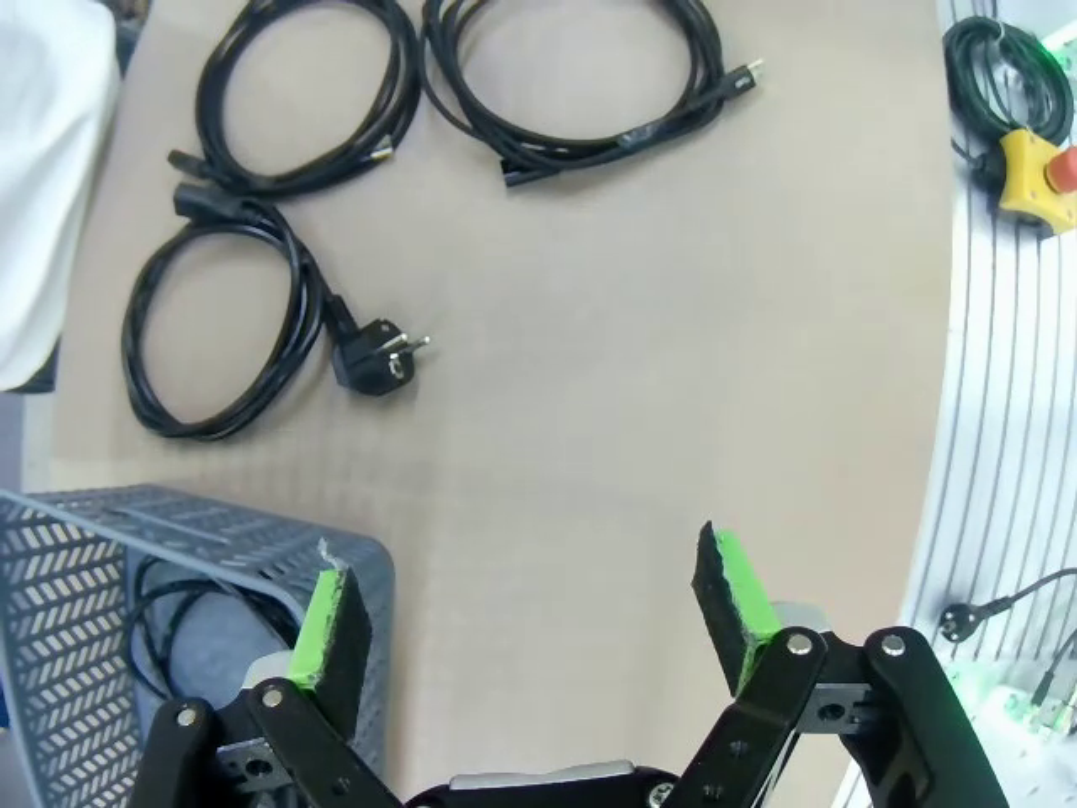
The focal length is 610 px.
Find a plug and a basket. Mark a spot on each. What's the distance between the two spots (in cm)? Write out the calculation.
Plug: pixel (372, 354), depth ~ 30.2 cm
Basket: pixel (73, 547), depth ~ 29.6 cm
Gap in the image plane ~ 23.7 cm
Depth gap = 30.2 - 29.6 = 0.6 cm
Straight-line distance = sqrt(gap in the image plane**2 + depth gap**2) = sqrt(23.7**2 + 0.6**2) = 23.7 cm
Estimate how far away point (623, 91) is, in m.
0.319
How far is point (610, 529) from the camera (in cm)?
32.3
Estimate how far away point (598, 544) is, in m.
0.323
